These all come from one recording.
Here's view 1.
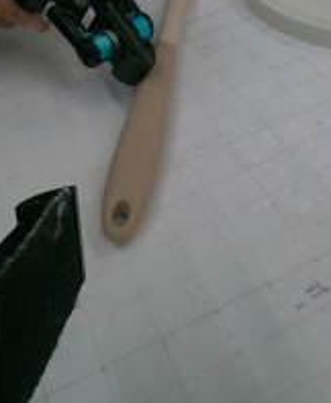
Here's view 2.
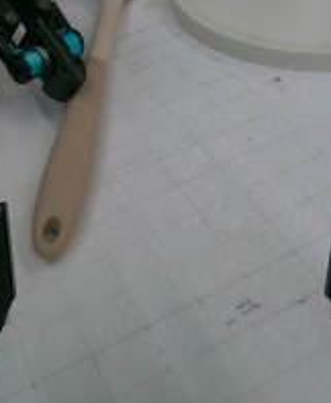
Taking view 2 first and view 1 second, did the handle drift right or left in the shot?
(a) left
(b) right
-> (b)
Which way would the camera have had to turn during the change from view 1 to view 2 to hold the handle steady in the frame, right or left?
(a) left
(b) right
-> (a)
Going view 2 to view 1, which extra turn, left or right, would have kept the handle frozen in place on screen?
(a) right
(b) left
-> (a)
